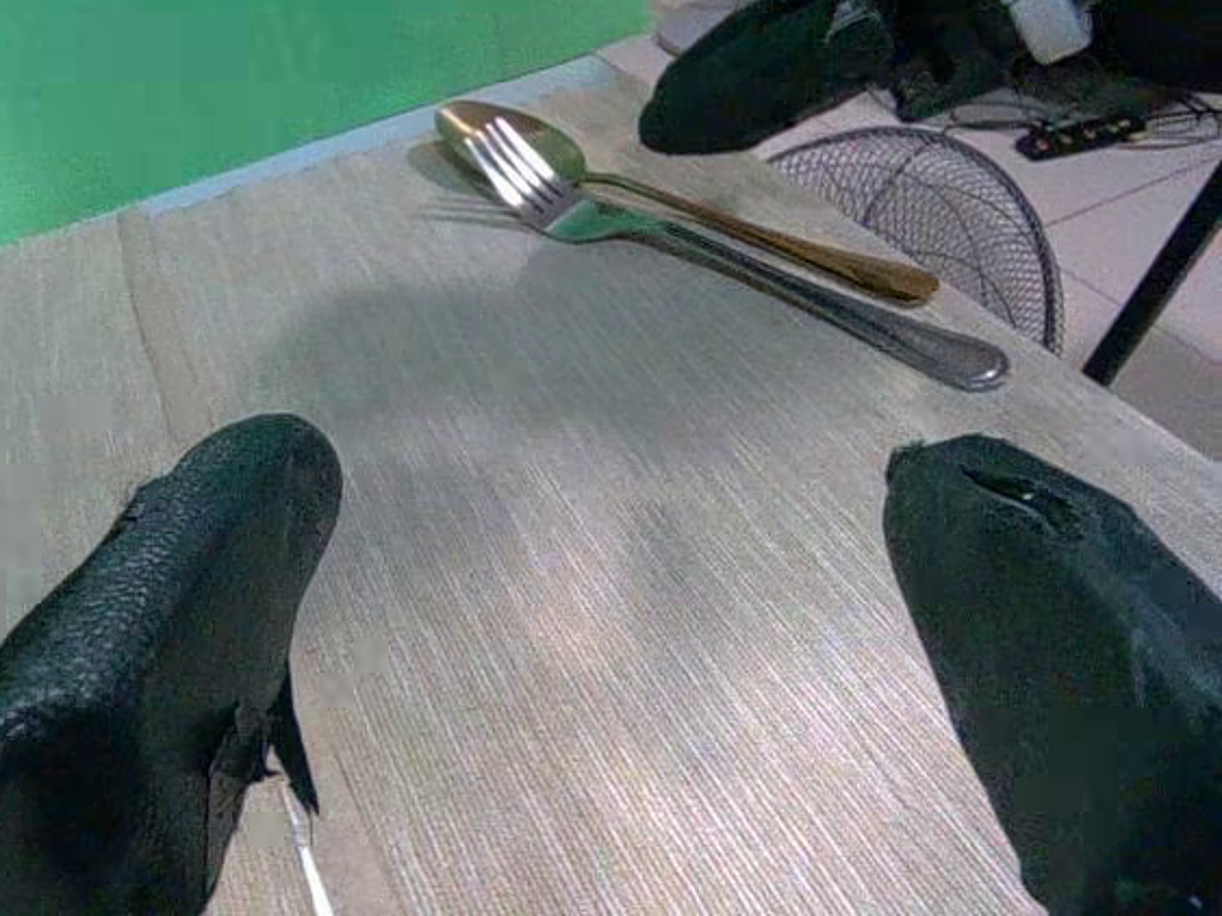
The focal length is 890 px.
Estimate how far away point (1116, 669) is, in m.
0.065
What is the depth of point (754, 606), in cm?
20.2
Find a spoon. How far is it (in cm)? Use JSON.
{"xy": [897, 281], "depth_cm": 26.9}
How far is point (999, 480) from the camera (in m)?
0.082
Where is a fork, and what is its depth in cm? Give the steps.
Pixel: (550, 205)
Endpoints: (468, 151), (985, 390)
Size in pixels = √((985 − 468)² + (390 − 151)²) = 570 px
Real size ≈ 18.4 cm
Distance = focal length × real size ÷ size in pixels = 890 × 18.4 ÷ 570 = 28.7 cm
